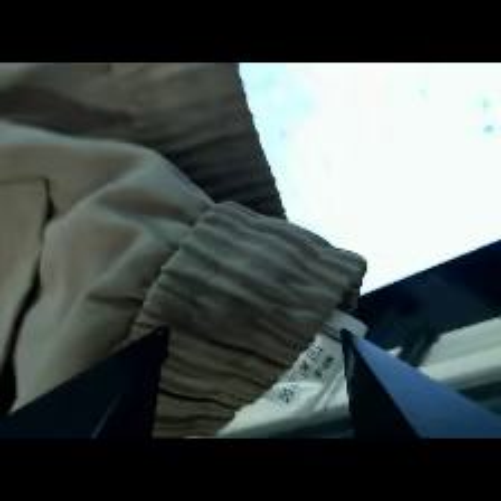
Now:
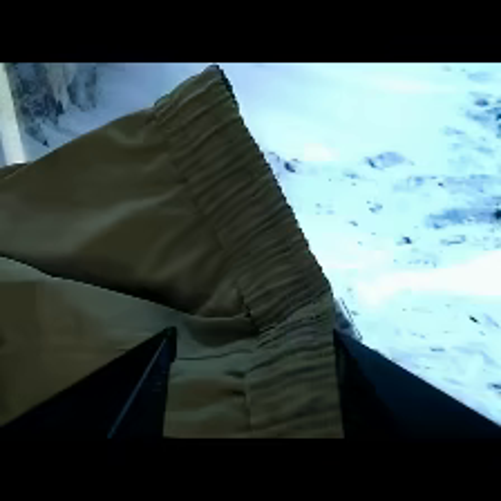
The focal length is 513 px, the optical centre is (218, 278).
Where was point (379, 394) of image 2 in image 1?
on the gripper
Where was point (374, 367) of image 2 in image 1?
on the gripper
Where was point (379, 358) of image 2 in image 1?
on the gripper
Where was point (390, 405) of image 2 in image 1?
on the gripper
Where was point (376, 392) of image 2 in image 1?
on the gripper
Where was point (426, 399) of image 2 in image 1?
on the gripper
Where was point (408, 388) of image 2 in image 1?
on the gripper
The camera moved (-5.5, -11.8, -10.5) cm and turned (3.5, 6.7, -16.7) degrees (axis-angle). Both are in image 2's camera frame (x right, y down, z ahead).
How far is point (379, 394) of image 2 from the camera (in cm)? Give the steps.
Match in image 1: it moves with the camera, so can't triangulate
Depth ~ 13.0 cm
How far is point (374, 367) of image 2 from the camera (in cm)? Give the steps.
Match in image 1: it moves with the camera, so can't triangulate
Depth ~ 14.0 cm
